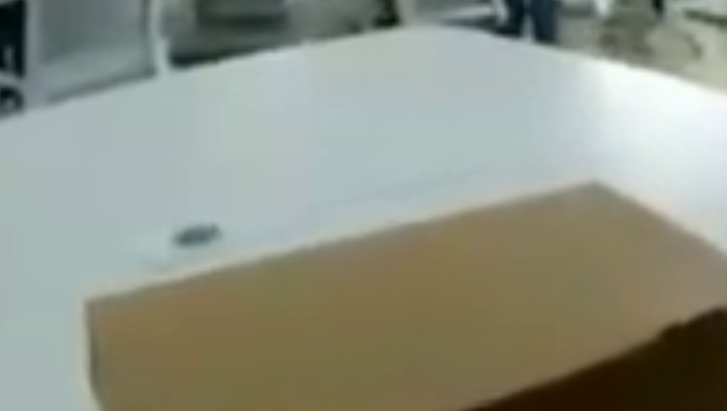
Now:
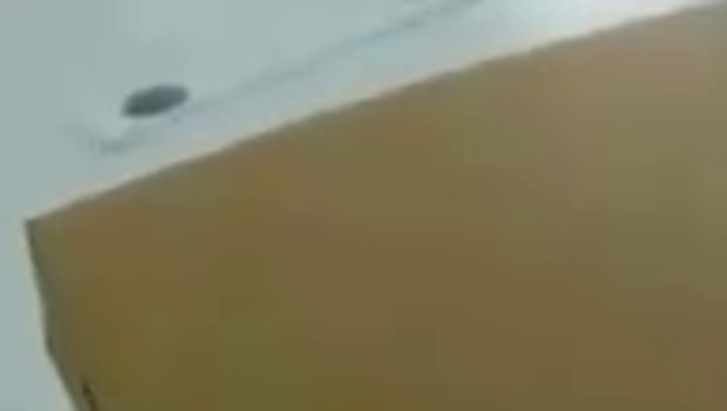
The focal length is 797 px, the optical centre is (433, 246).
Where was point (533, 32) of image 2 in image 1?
[486, 201]
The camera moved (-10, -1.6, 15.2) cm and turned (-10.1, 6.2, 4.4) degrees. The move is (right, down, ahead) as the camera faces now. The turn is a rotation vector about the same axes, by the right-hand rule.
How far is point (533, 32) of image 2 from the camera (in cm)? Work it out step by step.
Same point in image 1: (486, 201)
Lens distortion: too large to triangulate
Estimated depth ≈ 50.9 cm
